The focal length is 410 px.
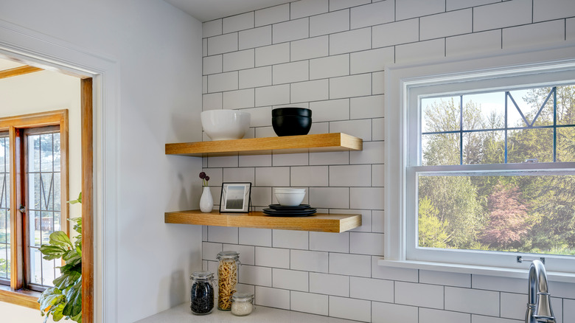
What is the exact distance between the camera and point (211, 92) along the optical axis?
95.8 inches

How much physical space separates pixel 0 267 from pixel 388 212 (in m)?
3.27

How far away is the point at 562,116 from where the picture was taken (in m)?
1.68

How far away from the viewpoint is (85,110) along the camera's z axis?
1854 millimetres

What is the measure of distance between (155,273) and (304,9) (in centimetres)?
156

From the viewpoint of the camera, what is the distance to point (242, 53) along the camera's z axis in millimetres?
2332

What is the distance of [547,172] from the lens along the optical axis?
169 centimetres

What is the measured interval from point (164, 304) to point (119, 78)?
3.82 ft

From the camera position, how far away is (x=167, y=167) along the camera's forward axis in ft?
7.24

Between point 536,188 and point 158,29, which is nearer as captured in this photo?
point 536,188

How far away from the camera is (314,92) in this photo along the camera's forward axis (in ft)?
6.95

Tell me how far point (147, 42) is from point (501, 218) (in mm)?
1857

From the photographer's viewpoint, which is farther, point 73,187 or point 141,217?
point 73,187

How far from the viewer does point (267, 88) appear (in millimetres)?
2248

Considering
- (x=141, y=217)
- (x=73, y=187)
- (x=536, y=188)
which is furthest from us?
(x=73, y=187)

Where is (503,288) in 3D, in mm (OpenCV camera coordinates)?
(891, 523, 1704)

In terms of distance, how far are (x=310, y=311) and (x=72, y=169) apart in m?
1.94

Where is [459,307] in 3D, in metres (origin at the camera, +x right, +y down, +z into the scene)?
(0.74, 0.63, 1.78)

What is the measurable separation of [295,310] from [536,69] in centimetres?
156

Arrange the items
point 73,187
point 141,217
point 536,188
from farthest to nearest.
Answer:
1. point 73,187
2. point 141,217
3. point 536,188

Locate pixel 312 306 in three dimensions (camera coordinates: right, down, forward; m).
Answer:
(0.13, 0.73, 2.08)

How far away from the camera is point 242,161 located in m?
2.31
